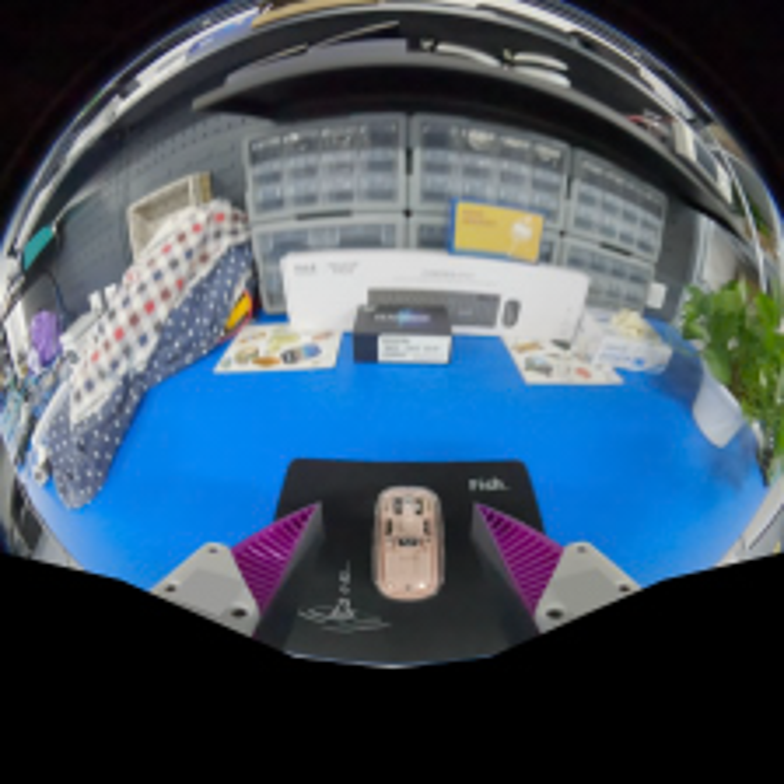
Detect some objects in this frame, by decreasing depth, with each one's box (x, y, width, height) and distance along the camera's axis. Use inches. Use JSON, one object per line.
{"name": "illustrated paper card", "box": [217, 326, 123, 48], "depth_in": 19.7}
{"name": "clear plastic drawer cabinet", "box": [564, 238, 90, 74], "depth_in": 19.7}
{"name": "clear plastic drawer cabinet", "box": [252, 214, 154, 98], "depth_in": 19.3}
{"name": "white keyboard box", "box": [284, 248, 308, 92], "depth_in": 19.1}
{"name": "clear plastic drawer cabinet", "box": [410, 217, 150, 45], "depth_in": 18.8}
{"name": "illustrated paper card", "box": [504, 340, 119, 45], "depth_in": 18.7}
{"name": "small black box", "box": [354, 304, 98, 60], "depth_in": 17.2}
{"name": "illustrated paper card", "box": [452, 200, 90, 62], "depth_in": 16.2}
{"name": "clear plastic drawer cabinet", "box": [245, 116, 161, 104], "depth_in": 15.7}
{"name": "clear plastic drawer cabinet", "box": [410, 116, 160, 112], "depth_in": 15.2}
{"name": "pink computer mouse", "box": [374, 486, 70, 116], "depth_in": 9.9}
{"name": "black mouse pad", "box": [259, 458, 283, 207], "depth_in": 7.9}

